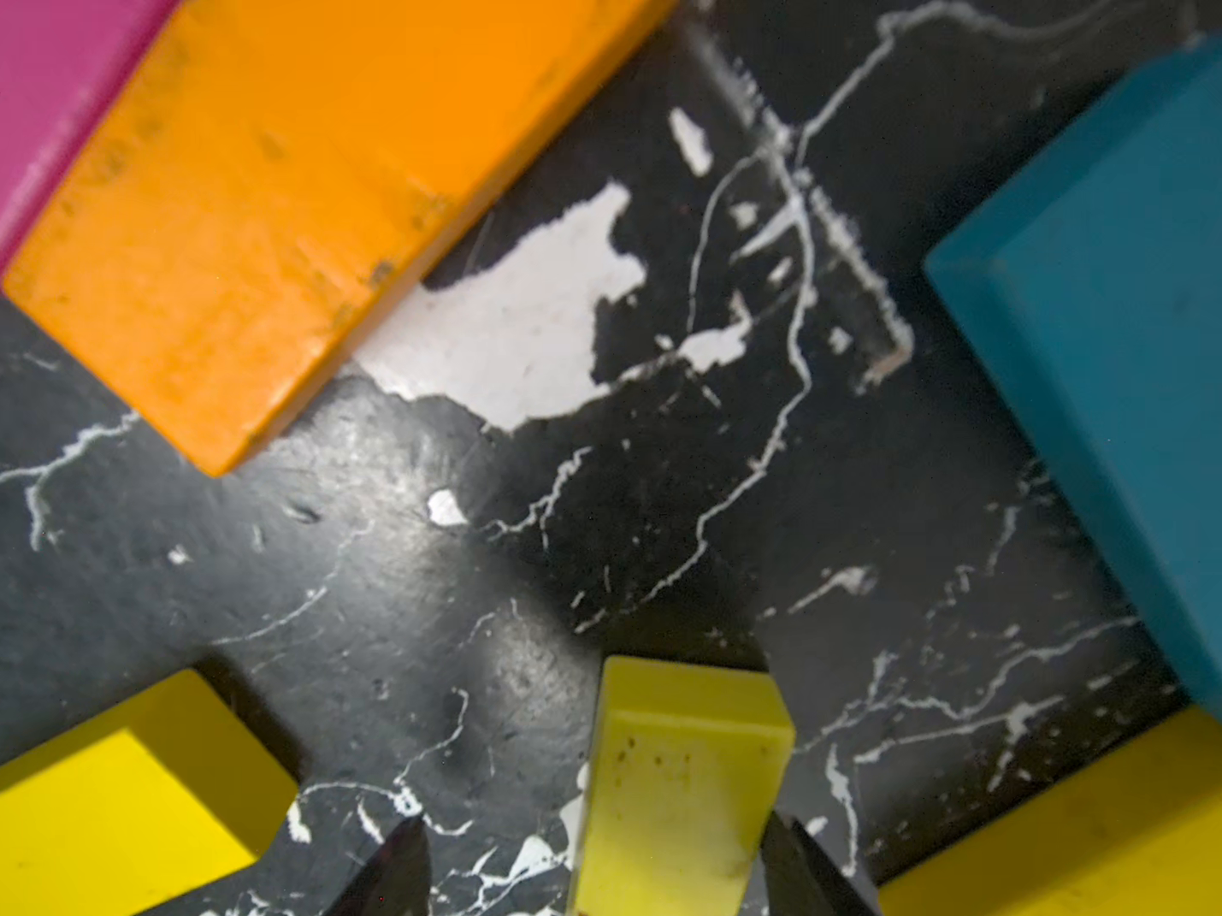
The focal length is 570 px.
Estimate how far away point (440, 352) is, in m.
0.078
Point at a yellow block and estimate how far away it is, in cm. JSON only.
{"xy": [696, 732], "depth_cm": 8.4}
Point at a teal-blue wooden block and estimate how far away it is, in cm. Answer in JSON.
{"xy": [1152, 290], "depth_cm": 6.2}
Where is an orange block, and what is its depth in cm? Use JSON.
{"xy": [309, 140], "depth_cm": 5.7}
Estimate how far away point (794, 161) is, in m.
0.070
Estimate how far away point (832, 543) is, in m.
0.089
